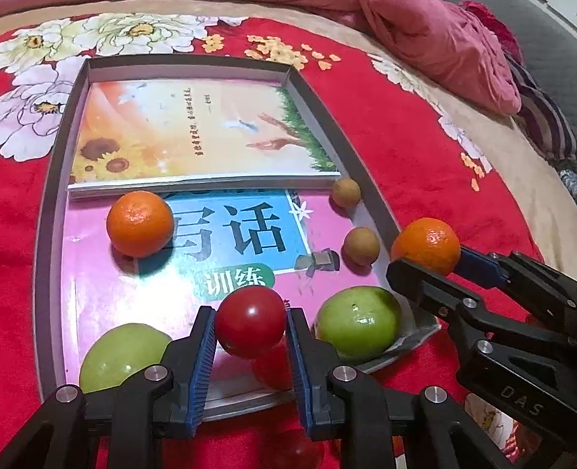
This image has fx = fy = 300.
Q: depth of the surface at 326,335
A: I'd estimate 0.154 meters.
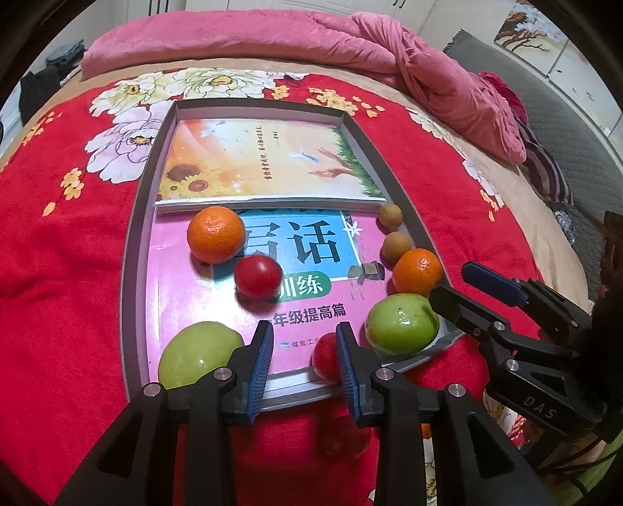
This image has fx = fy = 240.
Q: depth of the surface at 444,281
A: I'd estimate 0.173 meters.
